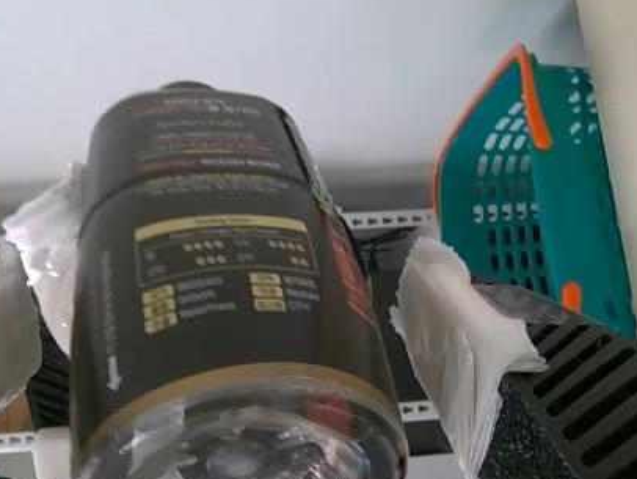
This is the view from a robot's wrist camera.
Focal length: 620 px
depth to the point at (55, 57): 29 in.
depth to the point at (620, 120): 22 in.
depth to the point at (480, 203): 33 in.
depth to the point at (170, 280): 4 in.
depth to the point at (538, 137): 23 in.
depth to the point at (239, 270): 4 in.
